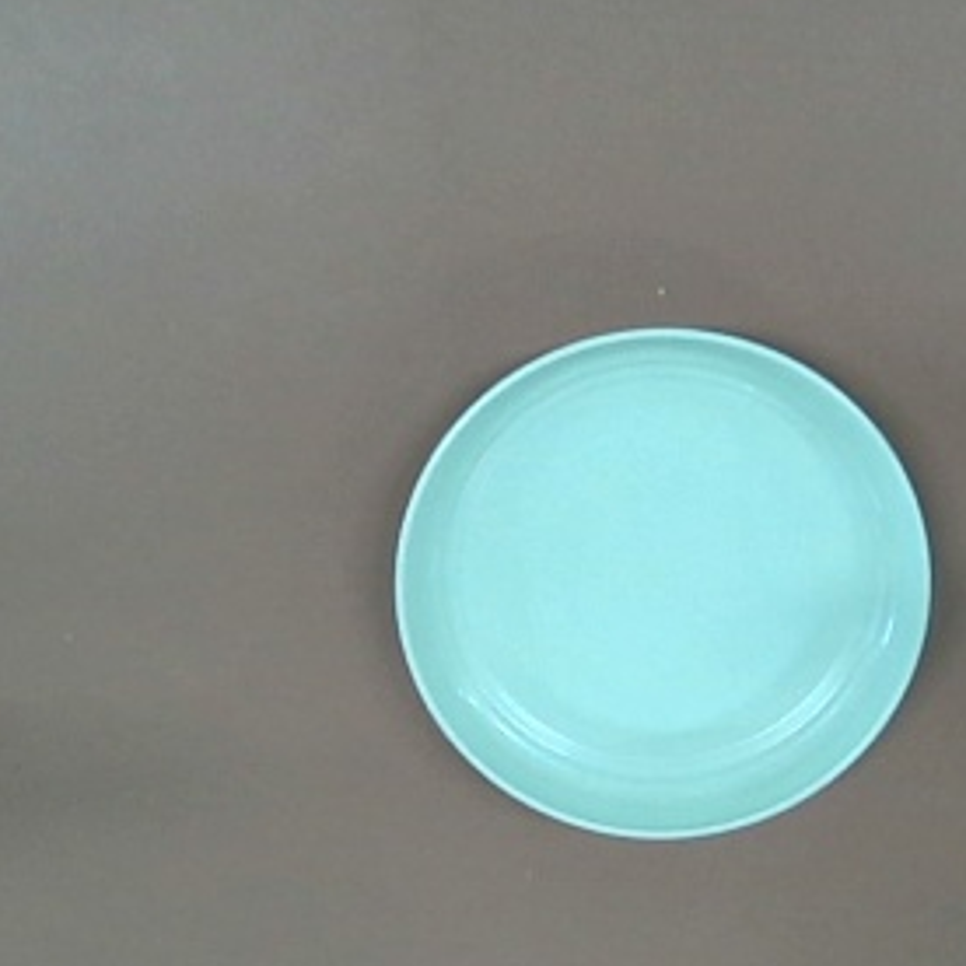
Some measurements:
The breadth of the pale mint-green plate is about 7.8 inches.
